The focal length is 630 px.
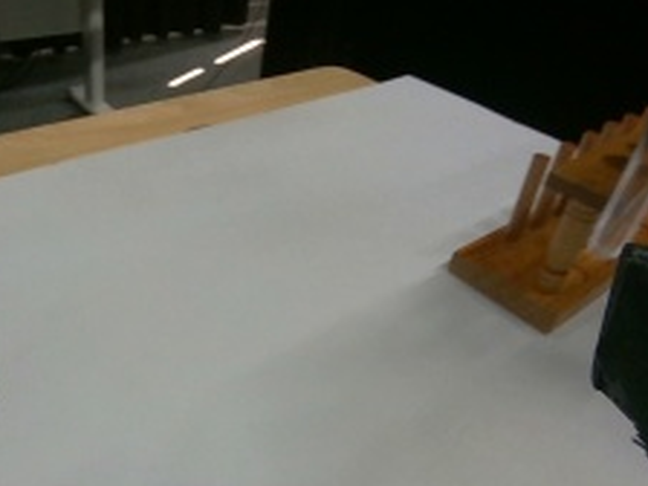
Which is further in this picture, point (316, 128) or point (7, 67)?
point (7, 67)

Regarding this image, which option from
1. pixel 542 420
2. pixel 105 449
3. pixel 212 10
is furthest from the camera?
pixel 212 10

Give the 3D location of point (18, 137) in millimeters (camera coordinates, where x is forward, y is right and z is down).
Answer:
(476, -245, -85)

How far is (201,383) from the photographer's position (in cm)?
28.3

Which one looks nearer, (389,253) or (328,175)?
(389,253)

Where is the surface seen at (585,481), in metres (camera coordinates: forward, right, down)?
(0.285, 0.109, 0.101)

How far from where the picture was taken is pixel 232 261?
36.2 cm

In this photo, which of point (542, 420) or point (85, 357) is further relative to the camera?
point (542, 420)

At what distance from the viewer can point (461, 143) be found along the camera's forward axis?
21.97 inches

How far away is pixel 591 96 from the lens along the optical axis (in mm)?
1045

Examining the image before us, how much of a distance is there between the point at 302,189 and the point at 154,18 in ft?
7.21

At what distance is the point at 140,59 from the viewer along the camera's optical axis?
2269 millimetres

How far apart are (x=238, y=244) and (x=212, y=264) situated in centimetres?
2.7

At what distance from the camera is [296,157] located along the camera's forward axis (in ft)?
1.58

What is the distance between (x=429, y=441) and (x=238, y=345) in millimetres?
98

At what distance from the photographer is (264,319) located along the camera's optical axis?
32.8 centimetres

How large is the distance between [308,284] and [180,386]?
0.344ft

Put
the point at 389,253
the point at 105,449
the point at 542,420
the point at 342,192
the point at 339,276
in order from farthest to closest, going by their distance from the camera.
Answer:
the point at 342,192
the point at 389,253
the point at 339,276
the point at 542,420
the point at 105,449

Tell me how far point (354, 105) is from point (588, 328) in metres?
0.30

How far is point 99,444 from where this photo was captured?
0.806ft

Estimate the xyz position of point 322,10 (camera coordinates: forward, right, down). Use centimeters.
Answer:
(144.6, -0.7, -53.1)

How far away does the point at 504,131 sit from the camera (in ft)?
1.96

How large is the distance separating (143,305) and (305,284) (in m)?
0.09
